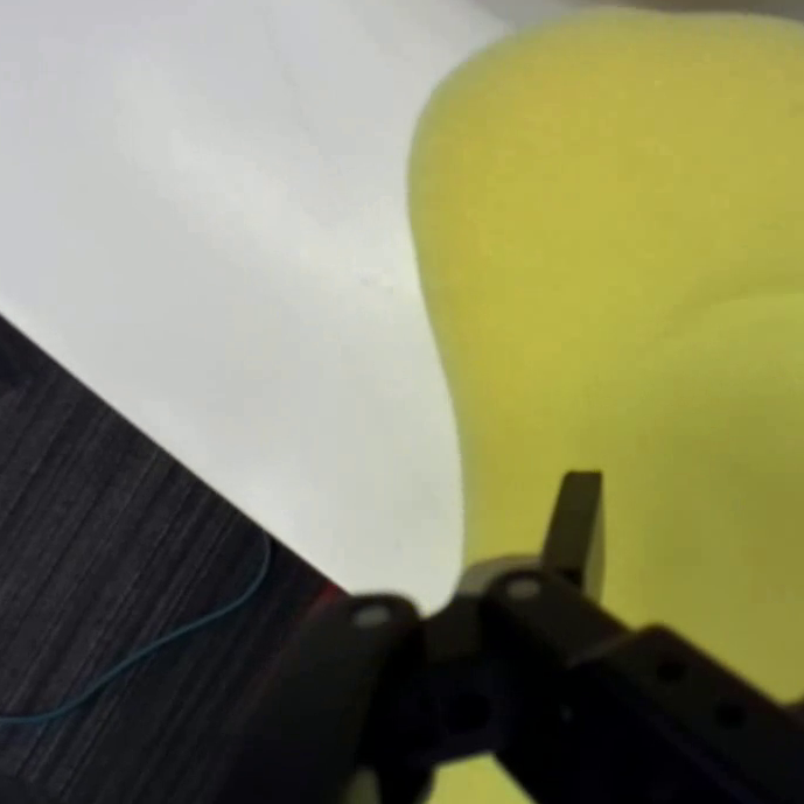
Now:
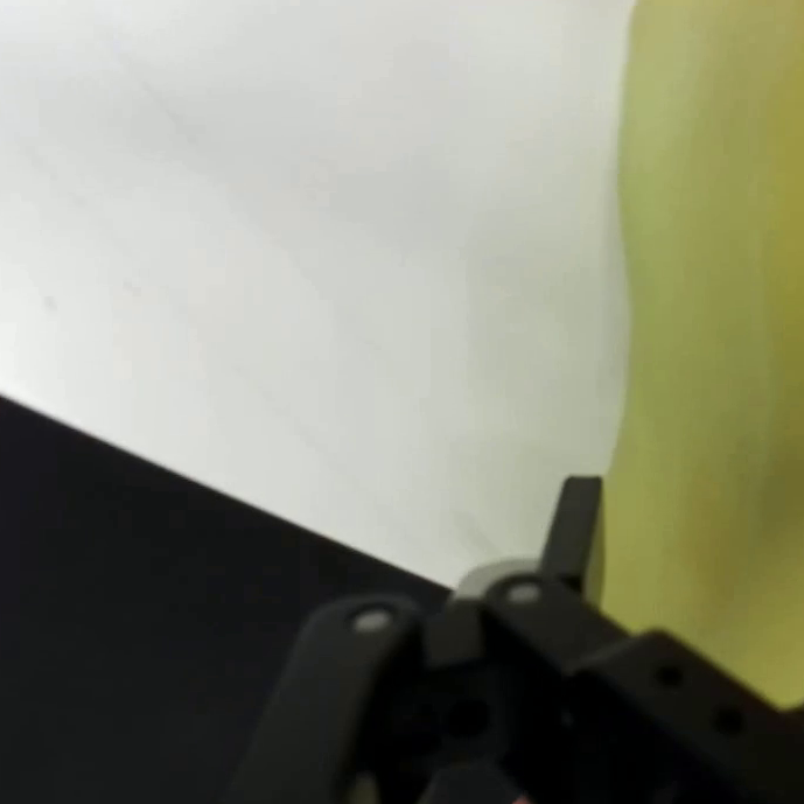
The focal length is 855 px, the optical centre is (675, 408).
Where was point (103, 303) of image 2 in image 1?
[425, 542]
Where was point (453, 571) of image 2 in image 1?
hidden
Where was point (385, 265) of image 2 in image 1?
hidden
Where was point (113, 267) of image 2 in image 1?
[435, 521]
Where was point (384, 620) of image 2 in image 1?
on the gripper
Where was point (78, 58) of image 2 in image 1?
[441, 403]
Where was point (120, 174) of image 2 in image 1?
[450, 466]
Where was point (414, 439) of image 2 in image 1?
hidden
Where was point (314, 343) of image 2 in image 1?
hidden
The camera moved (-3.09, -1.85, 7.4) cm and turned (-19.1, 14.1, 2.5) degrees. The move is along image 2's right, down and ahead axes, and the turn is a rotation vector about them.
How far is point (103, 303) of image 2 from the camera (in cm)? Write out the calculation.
Same point in image 1: (425, 542)
Lens distortion: small
Corrected for the turn = (425, 542) rotated by (19.1, -14.1, -2.5) degrees = (172, 269)
Disparity in x = 172 − 103 = 69 px
Pixels from centre = 172 − 675 = -503 px
Depth = (focal length × move right − pixels from centre × move ahead) / disparity = (855 × (-3.09) − (-503) × 7.4) / 69 = (-2641.95 − (-3722.2)) / 69 = 1080.25 / 69 = 15.7 cm
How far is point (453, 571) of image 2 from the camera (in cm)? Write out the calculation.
Same point in image 1: hidden, so can't triangulate
Estimated depth ≈ 20.8 cm
